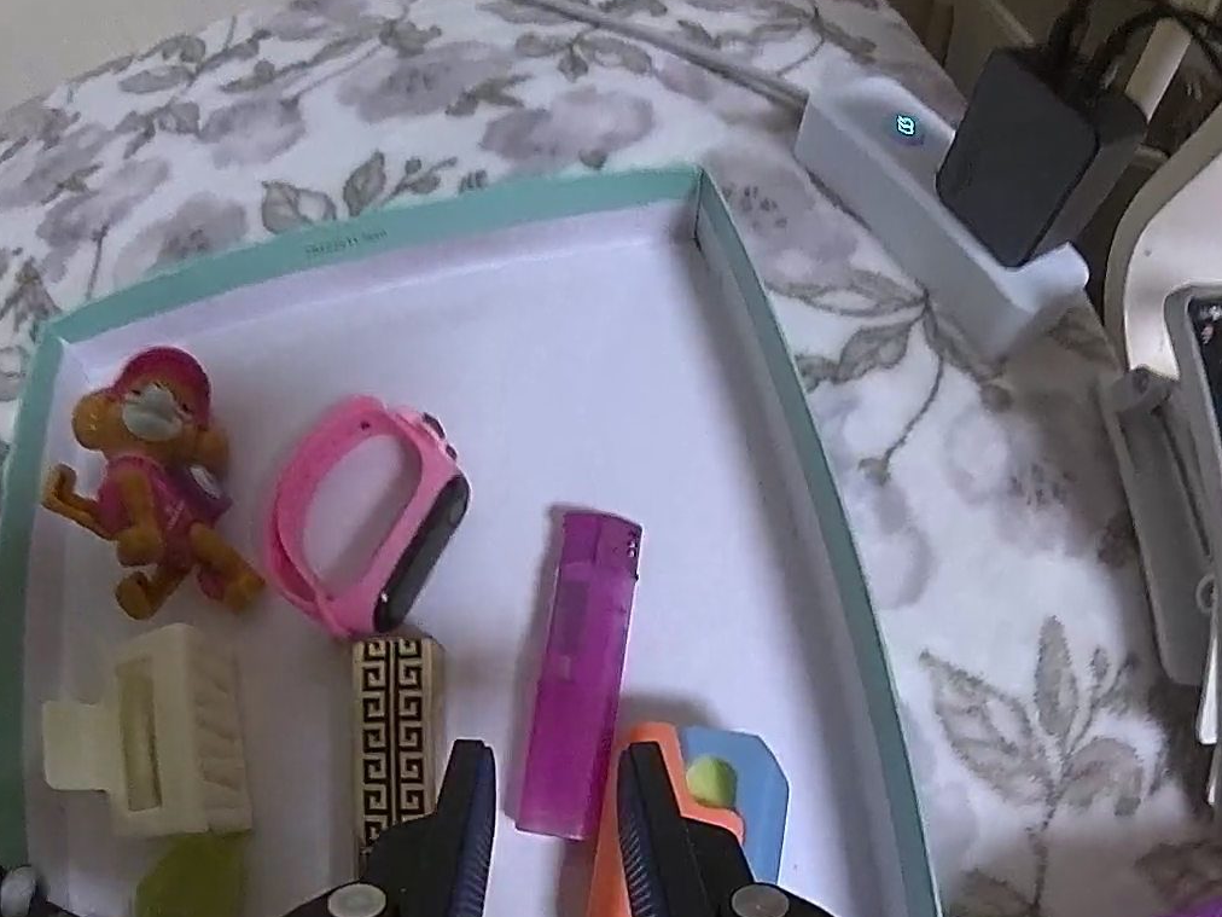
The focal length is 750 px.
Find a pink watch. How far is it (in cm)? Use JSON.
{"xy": [368, 608], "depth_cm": 17.3}
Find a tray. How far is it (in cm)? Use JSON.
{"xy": [597, 350], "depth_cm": 21.6}
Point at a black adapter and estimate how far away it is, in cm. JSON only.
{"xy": [1040, 149], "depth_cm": 14.8}
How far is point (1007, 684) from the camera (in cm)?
17.6
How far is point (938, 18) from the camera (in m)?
0.354
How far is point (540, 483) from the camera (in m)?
0.203
